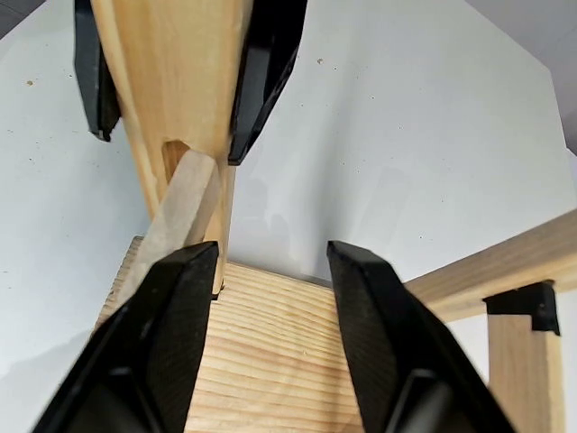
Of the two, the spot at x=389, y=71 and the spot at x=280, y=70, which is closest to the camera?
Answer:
the spot at x=280, y=70
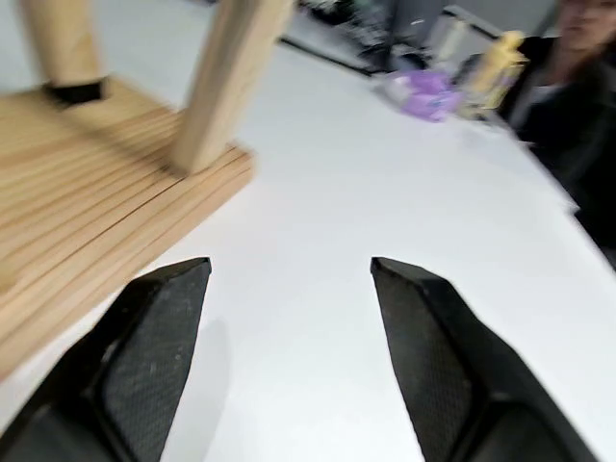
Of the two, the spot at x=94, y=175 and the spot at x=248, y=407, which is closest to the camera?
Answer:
the spot at x=248, y=407
